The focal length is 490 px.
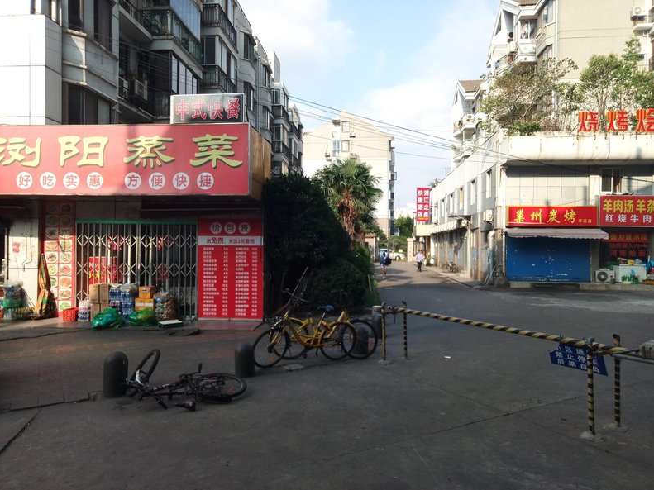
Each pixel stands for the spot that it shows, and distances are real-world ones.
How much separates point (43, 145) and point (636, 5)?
32718 millimetres

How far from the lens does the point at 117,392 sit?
648 centimetres

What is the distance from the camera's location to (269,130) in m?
37.2

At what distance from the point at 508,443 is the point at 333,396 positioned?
2325 millimetres

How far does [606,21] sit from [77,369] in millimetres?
33009

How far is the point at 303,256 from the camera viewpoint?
1212 centimetres

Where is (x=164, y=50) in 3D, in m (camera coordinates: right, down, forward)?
(-6.28, -7.53, 18.99)

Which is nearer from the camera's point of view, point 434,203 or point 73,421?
point 73,421

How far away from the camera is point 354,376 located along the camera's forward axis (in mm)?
7421

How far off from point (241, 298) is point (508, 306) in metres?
9.71

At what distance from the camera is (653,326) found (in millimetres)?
12383

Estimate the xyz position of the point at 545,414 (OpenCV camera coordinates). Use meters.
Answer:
(2.55, 1.98, 5.72)

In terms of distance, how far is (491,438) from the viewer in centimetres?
498

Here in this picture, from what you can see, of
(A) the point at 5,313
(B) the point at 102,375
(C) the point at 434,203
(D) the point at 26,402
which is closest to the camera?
(D) the point at 26,402

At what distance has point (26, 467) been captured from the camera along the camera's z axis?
4.44 meters

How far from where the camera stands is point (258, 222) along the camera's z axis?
1189cm

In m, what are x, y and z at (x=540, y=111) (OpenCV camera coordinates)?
(11.24, -7.01, 25.80)

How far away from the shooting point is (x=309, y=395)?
648 cm

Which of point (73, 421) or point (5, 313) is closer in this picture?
point (73, 421)

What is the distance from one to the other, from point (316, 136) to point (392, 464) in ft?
226

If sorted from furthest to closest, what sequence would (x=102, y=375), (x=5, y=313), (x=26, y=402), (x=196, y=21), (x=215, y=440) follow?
(x=196, y=21) → (x=5, y=313) → (x=102, y=375) → (x=26, y=402) → (x=215, y=440)

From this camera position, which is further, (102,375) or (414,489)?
(102,375)

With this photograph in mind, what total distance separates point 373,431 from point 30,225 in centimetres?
1068
